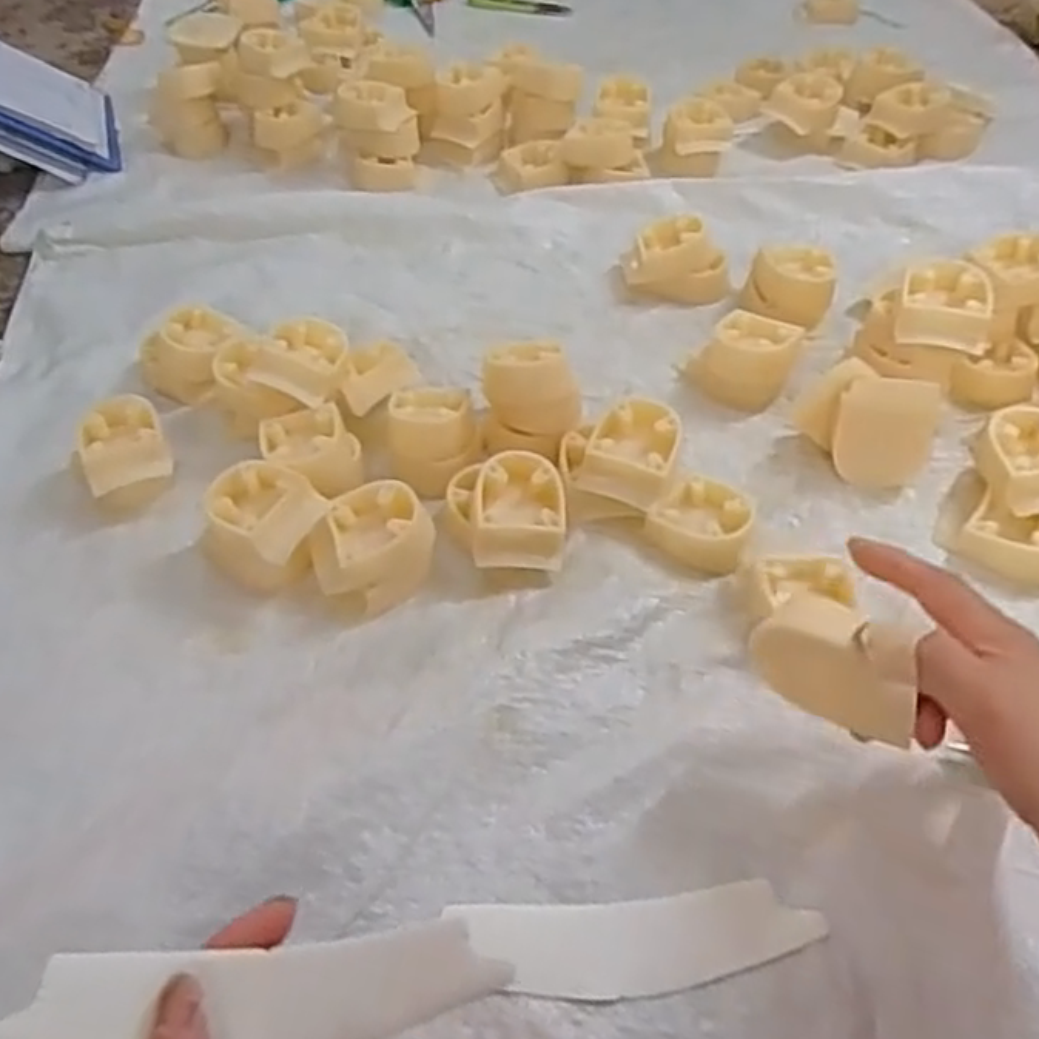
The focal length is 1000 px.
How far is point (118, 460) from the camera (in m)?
0.553
